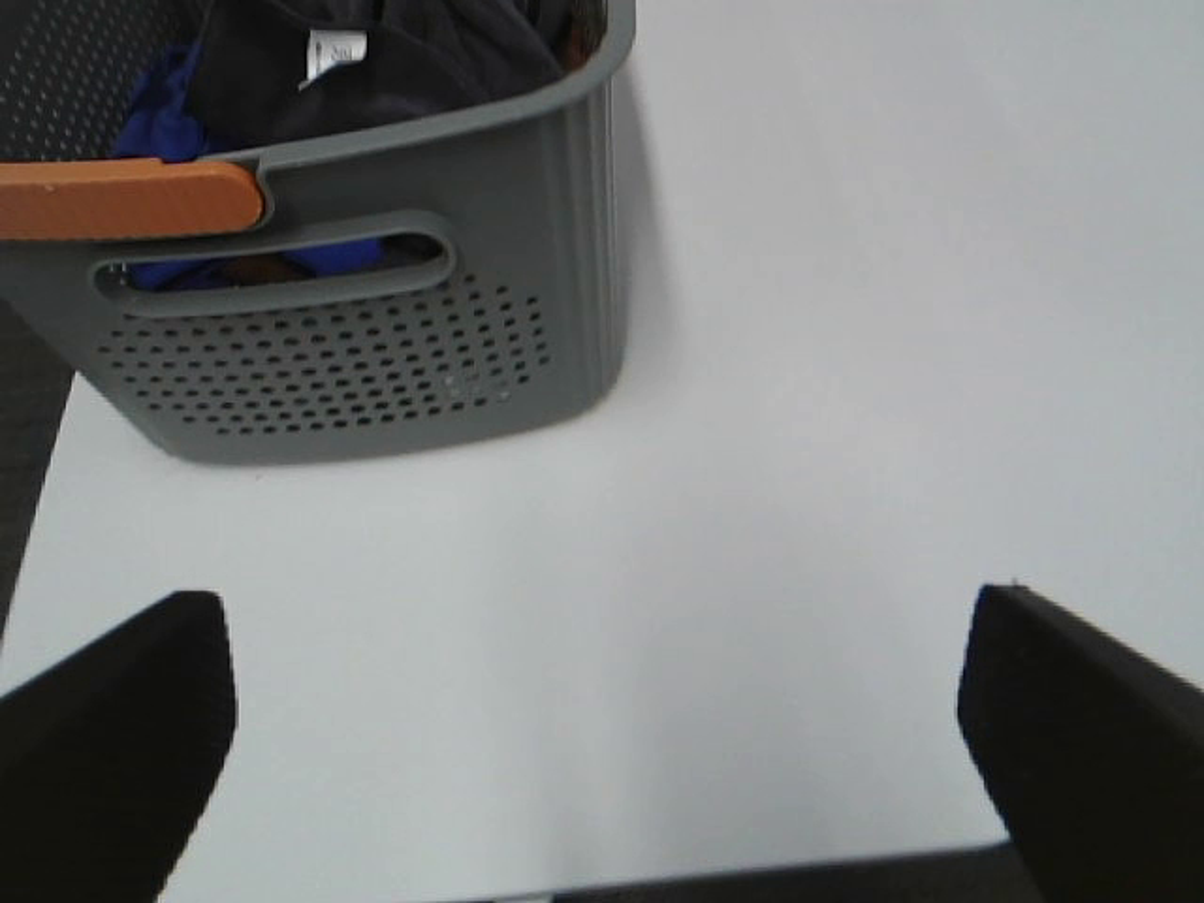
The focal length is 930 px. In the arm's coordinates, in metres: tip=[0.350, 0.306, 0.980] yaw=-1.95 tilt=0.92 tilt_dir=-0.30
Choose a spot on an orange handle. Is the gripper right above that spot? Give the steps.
Orange handle: pixel (123, 198)
Spot straight below the gripper: (645, 865)
Gap right in the image ≈ -0.144 m
Gap up in the image ≈ 0.159 m
Image right, in the arm's axes = (cos(yaw), sin(yaw)) = (cos(-1.95), sin(-1.95)) = (-0.370, -0.929)
Image up, in the arm's axes = (-sin(yaw), cos(yaw)) = (0.929, -0.370)
Move = gap right × image right + gap up × image up = -0.144 × (-0.370, -0.929) + 0.159 × (0.929, -0.370) = (0.201, 0.075) m
New position = tip + move = (0.350, 0.306) + (0.201, 0.075) = (0.551, 0.381) m
Distance to move = √(0.201² + 0.075²) = 0.215 m
Lined up (within 0.02 m)? 0.215 ≥ 0.02, so no
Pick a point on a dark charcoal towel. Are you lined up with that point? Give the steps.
Dark charcoal towel: pixel (426, 57)
Spot straight below the gripper: (645, 865)
Gap right in the image ≈ -0.089 m
Gap up in the image ≈ 0.319 m
Image right, in the arm's axes = (cos(yaw), sin(yaw)) = (cos(-1.95), sin(-1.95)) = (-0.370, -0.929)
Image up, in the arm's axes = (-sin(yaw), cos(yaw)) = (0.929, -0.370)
Move = gap right × image right + gap up × image up = -0.089 × (-0.370, -0.929) + 0.319 × (0.929, -0.370) = (0.329, -0.035) m
New position = tip + move = (0.350, 0.306) + (0.329, -0.035) = (0.679, 0.271) m
Distance to move = √(0.329² + (-0.035)²) = 0.331 m
Lined up (within 0.02 m)? 0.331 ≥ 0.02, so no
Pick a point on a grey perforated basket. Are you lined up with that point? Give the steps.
Grey perforated basket: pixel (358, 367)
Spot straight below the gripper: (645, 865)
Gap right in the image ≈ -0.109 m
Gap up in the image ≈ 0.172 m
Image right, in the arm's axes = (cos(yaw), sin(yaw)) = (cos(-1.95), sin(-1.95)) = (-0.370, -0.929)
Image up, in the arm's axes = (-sin(yaw), cos(yaw)) = (0.929, -0.370)
Move = gap right × image right + gap up × image up = -0.109 × (-0.370, -0.929) + 0.172 × (0.929, -0.370) = (0.200, 0.038) m
New position = tip + move = (0.350, 0.306) + (0.200, 0.038) = (0.550, 0.344) m
Distance to move = √(0.200² + 0.038²) = 0.204 m
Lined up (within 0.02 m)? 0.204 ≥ 0.02, so no
